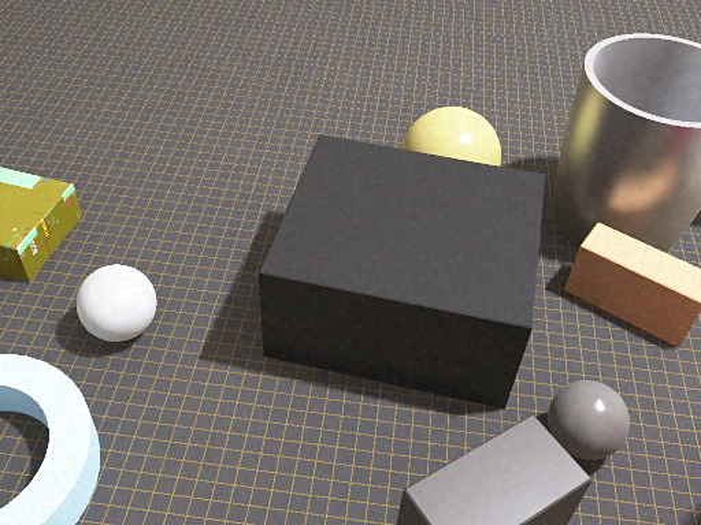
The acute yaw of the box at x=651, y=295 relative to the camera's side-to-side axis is 36 deg.
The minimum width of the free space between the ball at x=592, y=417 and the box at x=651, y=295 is 7.4 cm.
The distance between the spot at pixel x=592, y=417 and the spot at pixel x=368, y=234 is 14.4 cm.
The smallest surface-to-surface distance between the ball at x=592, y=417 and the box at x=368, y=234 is 2.1 cm.
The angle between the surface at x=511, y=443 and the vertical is 90 deg.
